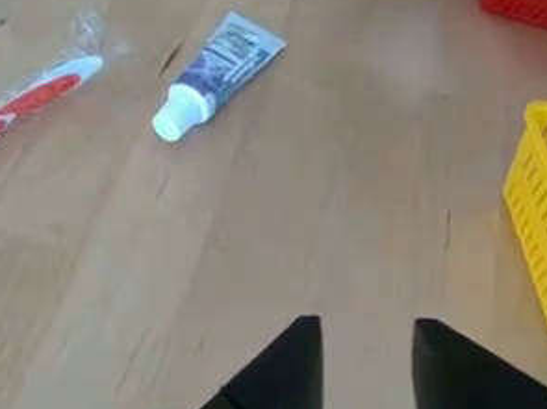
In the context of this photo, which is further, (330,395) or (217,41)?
(217,41)

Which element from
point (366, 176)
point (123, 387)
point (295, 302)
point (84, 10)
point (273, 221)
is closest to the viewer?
point (123, 387)

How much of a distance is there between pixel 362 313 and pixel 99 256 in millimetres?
119

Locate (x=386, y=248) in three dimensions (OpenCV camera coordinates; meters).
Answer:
(0.056, 0.022, 0.291)

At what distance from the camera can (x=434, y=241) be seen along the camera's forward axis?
297mm

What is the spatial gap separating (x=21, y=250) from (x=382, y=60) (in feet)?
0.742

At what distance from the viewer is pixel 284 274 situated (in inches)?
10.82

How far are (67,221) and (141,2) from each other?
149 mm

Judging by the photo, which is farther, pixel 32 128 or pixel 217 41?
pixel 217 41

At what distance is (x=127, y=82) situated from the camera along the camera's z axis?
0.323 metres

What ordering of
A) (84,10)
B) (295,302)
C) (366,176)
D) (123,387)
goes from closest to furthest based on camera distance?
(123,387) < (295,302) < (366,176) < (84,10)

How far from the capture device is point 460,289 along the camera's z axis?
0.284 metres

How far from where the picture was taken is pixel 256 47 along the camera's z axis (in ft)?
1.119

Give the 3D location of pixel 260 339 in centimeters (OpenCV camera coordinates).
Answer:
(-0.5, 5.8, 25.6)

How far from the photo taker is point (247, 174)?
0.302 metres

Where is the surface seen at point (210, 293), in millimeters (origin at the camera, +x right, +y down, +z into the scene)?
(-27, 39, 265)

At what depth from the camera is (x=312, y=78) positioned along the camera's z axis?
0.345 metres

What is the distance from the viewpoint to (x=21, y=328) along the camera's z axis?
245mm

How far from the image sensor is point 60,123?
0.302 meters

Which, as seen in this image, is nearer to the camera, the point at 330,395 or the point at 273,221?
the point at 330,395

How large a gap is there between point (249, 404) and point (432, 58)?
33.7 cm

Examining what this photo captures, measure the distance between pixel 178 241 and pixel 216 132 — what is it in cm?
6.7

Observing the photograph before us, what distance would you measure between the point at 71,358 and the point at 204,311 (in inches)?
2.21
